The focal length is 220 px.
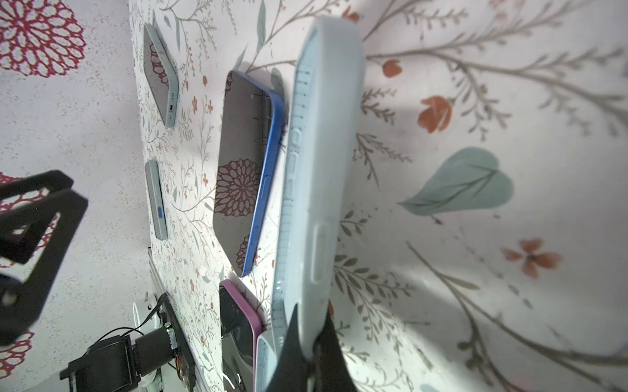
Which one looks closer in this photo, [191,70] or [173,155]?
[191,70]

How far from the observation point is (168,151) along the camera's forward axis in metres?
0.358

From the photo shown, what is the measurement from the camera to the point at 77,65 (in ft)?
1.588

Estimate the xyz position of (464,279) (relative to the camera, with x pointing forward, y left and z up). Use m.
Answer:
(0.077, -0.054, -0.029)

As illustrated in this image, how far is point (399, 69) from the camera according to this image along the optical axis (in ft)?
0.278

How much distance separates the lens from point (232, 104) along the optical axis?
0.157 meters

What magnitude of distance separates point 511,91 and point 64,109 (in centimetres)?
75.2

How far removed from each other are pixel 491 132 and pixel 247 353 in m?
0.225

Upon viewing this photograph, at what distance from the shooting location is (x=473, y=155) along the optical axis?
0.234 ft

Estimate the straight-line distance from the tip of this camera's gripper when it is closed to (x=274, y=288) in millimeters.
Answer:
60

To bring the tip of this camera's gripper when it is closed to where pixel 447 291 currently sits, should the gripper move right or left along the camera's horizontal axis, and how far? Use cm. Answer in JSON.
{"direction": "right", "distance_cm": 5.0}

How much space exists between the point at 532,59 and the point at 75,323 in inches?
37.07

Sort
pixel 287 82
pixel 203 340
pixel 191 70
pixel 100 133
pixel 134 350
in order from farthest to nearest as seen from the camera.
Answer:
pixel 100 133, pixel 134 350, pixel 203 340, pixel 191 70, pixel 287 82

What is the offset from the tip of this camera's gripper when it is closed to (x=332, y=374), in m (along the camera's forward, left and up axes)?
(-0.032, -0.005, 0.002)

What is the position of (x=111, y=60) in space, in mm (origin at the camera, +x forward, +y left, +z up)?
(518, 475, 289)

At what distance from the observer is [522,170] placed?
0.064 metres

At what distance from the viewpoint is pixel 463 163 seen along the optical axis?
73 mm

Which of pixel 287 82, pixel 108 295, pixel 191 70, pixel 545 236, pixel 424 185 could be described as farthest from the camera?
pixel 108 295

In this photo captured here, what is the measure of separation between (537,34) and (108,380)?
1.872 ft

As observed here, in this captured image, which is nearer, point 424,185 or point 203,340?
point 424,185

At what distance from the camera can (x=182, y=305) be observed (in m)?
0.406

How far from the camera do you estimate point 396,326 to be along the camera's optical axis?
0.098 metres

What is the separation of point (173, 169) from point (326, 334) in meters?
0.357

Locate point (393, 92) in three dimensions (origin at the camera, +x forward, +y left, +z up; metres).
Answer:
(0.087, -0.033, 0.037)

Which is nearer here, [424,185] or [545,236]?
[545,236]

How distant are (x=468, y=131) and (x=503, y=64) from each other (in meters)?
0.019

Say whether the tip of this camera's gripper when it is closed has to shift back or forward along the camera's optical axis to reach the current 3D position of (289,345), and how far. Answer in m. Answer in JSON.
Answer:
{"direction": "back", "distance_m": 0.022}
